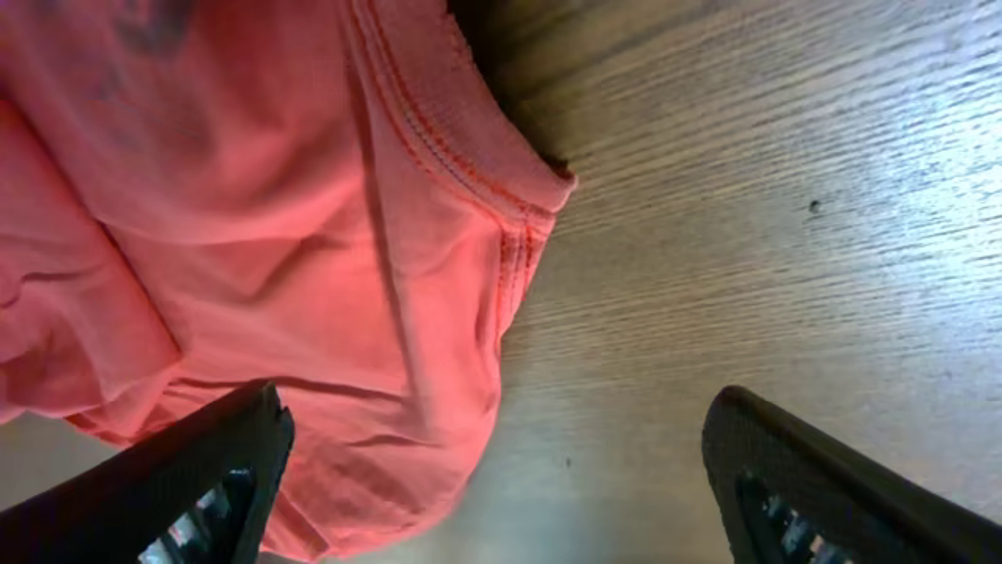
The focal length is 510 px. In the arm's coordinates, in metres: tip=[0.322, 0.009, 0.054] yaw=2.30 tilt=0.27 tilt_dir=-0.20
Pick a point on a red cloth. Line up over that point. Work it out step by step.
Red cloth: pixel (284, 201)
Going straight down, the gripper lands at: (548, 268)
Offset right in the picture ≈ -0.071 m
Offset up in the picture ≈ 0.023 m
Picture right, in the arm's axes = (cos(yaw), sin(yaw)) = (cos(2.30), sin(2.30)) = (-0.666, 0.746)
Picture up, in the arm's axes = (-sin(yaw), cos(yaw)) = (-0.746, -0.666)
Move = offset right × picture right + offset up × picture up = -0.071 × (-0.666, 0.746) + 0.023 × (-0.746, -0.666) = (0.030, -0.068) m
New position = tip + move = (0.322, 0.009) + (0.030, -0.068) = (0.352, -0.059) m
Distance to move = √(0.030² + (-0.068)²) = 0.074 m
Lined up before the move (within 0.02 m)? 0.074 ≥ 0.02, so no
